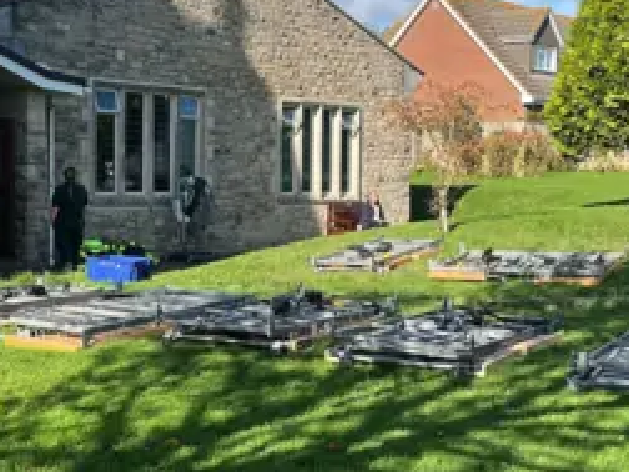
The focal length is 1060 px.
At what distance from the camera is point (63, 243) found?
53.7ft

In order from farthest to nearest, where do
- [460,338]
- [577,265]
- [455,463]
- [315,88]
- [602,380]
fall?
[315,88] → [577,265] → [460,338] → [602,380] → [455,463]

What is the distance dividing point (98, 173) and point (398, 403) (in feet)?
39.9

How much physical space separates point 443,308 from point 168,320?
255 centimetres

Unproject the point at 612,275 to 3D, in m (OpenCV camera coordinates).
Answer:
(3.64, 0.48, 12.93)

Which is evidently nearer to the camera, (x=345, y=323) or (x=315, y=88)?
(x=345, y=323)

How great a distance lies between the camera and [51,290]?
12079mm

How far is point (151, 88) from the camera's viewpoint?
61.8 ft

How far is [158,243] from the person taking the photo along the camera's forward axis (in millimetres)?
18947

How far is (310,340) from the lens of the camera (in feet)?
29.5

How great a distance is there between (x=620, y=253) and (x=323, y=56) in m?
9.93

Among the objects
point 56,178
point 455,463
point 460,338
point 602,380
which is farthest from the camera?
point 56,178

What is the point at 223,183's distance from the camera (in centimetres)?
2036

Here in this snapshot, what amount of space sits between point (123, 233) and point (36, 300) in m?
7.33

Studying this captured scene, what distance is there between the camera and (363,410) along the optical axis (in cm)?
674

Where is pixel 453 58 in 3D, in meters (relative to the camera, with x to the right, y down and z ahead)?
(5.97, -7.64, 45.44)

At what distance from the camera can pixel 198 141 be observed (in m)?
19.9

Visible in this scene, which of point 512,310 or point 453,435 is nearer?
point 453,435

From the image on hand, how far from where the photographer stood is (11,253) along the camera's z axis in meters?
17.0

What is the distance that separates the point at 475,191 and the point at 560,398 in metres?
22.5

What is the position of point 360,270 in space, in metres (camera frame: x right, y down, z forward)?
(0.63, 0.47, 14.54)

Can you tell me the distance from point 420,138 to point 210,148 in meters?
6.37

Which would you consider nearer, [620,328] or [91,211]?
[620,328]
